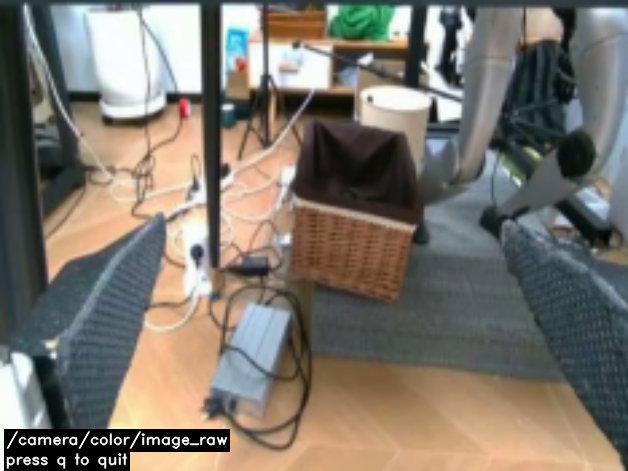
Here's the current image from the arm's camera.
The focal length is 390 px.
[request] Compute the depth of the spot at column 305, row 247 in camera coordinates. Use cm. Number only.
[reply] 102
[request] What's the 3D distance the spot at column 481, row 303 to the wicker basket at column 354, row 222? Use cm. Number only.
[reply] 40
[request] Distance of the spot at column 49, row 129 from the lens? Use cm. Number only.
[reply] 170
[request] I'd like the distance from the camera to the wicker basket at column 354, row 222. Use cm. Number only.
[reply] 96
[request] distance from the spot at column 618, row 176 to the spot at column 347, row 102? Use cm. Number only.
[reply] 139
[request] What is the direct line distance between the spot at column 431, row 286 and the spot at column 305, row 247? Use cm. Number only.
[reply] 38
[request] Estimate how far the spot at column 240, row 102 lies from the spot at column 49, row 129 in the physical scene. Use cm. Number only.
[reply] 105
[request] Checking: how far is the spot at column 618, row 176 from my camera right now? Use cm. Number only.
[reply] 160
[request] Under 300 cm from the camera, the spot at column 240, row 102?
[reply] yes
